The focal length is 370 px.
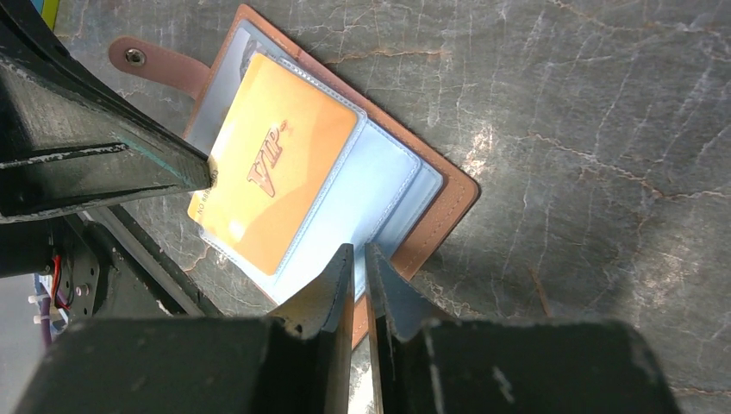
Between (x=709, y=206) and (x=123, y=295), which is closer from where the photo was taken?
(x=709, y=206)

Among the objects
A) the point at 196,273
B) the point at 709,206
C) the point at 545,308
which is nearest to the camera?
the point at 709,206

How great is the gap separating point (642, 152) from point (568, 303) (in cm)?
5.0

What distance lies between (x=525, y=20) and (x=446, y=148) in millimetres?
48

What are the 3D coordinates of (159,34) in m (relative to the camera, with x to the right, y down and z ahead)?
(-0.134, -0.114, 0.242)

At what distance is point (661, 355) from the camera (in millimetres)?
106

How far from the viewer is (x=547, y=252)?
12.1cm

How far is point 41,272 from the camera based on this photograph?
33.0 centimetres

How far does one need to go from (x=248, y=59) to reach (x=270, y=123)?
53 mm

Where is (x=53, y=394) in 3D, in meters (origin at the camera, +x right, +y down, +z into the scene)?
(-0.025, 0.015, 0.029)

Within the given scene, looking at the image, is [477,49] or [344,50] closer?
[477,49]

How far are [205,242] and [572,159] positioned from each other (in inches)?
7.87

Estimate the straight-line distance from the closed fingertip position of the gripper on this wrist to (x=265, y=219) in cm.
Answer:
4.9

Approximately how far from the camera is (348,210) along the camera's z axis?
15.4cm

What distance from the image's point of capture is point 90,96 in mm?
151

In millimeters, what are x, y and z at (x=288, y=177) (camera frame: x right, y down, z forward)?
(-33, -14, 162)

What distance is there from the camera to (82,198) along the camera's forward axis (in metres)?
0.16

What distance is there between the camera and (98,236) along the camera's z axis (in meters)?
0.31

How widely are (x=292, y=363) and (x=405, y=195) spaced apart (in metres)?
0.11

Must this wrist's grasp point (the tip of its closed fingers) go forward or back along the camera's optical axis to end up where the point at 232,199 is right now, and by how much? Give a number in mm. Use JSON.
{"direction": "forward", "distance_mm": 24}

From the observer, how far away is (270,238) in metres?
0.17

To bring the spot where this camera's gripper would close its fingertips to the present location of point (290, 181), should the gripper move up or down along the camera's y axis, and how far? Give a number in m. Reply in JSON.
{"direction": "up", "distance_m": 0.029}

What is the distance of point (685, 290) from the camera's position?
0.336 ft

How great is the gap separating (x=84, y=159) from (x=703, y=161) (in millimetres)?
219

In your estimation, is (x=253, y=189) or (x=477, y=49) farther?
(x=253, y=189)

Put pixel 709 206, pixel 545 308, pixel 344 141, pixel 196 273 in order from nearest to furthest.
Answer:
pixel 709 206
pixel 545 308
pixel 344 141
pixel 196 273

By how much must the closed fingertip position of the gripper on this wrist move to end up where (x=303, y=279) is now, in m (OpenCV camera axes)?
(-0.026, 0.015, 0.019)
